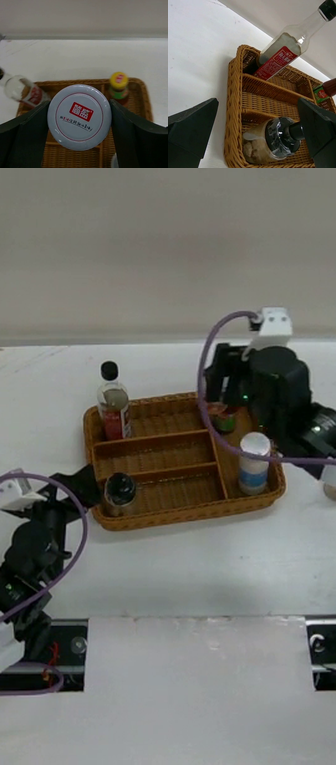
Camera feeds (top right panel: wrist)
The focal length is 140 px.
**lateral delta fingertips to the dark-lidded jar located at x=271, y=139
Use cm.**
Right: 1.9 cm

